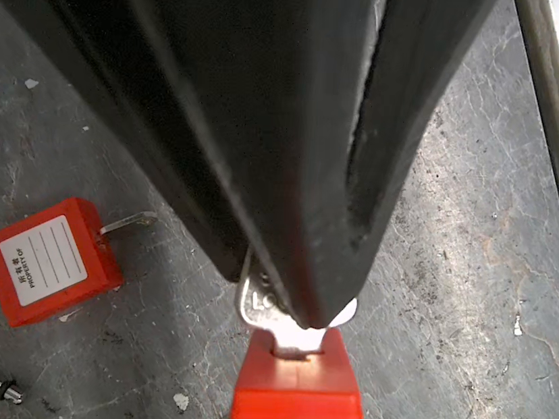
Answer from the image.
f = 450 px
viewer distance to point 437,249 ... 21 centimeters
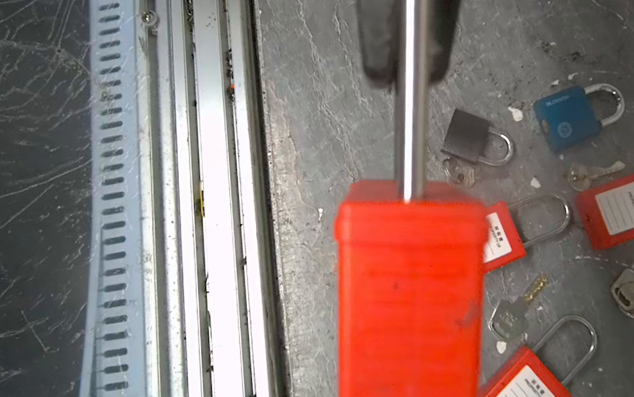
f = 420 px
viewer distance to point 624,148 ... 27 centimeters
